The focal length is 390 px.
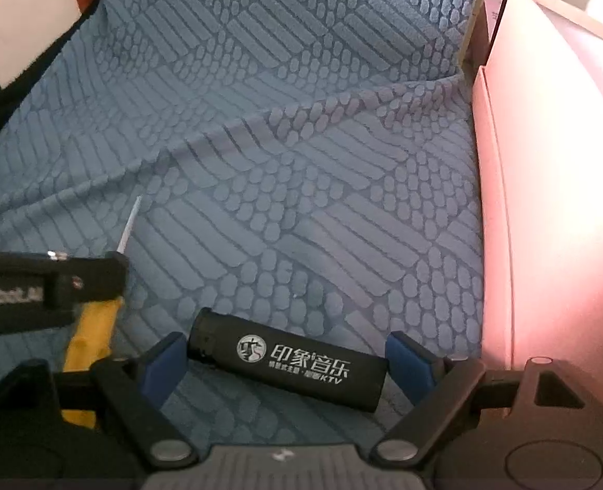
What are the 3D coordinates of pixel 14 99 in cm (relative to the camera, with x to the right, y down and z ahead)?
(-23.8, -12.4, 23.8)

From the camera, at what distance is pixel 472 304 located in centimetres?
20.4

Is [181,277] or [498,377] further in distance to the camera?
[181,277]

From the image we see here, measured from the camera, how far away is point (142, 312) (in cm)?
19.1

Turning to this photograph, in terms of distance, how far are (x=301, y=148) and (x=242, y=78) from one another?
10.2 centimetres

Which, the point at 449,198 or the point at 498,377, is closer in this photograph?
the point at 498,377

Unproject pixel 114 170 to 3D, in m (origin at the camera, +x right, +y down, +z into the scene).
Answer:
(-0.132, -0.053, 0.245)

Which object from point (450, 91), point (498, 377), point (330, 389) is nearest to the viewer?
point (498, 377)

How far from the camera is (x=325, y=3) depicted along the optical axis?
0.267 m

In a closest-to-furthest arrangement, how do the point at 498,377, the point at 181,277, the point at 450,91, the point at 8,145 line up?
the point at 498,377
the point at 181,277
the point at 8,145
the point at 450,91

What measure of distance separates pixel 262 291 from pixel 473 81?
0.838 feet

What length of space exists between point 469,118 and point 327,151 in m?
0.136

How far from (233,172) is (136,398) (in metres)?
0.200

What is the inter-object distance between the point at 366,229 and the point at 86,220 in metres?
0.182

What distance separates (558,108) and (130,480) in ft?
0.633

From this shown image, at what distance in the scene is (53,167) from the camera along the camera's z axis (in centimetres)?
24.5

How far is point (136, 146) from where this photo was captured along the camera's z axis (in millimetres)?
258

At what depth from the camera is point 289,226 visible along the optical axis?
0.755 ft

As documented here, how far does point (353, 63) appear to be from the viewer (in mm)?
300

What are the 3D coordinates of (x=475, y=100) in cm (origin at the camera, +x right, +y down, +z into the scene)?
(14.8, -12.3, 28.6)

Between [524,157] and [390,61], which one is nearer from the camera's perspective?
[524,157]

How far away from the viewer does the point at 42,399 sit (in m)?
0.061

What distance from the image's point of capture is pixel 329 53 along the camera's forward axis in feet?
0.978
